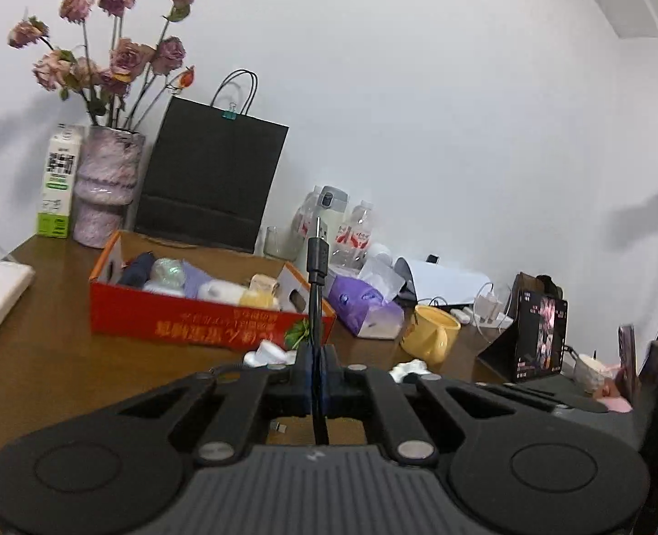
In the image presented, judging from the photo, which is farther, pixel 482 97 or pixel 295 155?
pixel 482 97

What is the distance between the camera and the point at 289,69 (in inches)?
26.39

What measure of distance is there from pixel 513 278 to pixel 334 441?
113.8 cm

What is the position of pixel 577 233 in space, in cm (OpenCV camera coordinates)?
(118.6, -16.0, 130.2)

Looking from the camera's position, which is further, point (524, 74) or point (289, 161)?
point (524, 74)

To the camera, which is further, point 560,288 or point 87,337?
point 560,288

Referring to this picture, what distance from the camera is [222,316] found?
39.0 centimetres

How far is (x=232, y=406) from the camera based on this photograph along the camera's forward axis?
0.246 feet

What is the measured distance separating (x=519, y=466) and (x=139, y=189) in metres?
0.730

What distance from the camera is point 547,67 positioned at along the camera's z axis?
0.931 metres

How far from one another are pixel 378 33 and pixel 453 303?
29.28 inches

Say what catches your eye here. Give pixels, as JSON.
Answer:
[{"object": "black cable", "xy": [316, 309]}, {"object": "small white scraps", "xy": [270, 355]}]

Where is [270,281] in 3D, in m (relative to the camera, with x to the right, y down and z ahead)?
(-0.104, 0.025, 0.597)

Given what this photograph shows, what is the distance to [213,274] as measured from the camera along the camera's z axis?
58.2 cm

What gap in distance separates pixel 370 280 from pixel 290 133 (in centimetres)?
37.3

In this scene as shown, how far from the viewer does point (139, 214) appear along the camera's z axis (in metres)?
0.570

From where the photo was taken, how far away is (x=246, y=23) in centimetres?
59.6

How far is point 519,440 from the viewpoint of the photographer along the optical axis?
0.056m
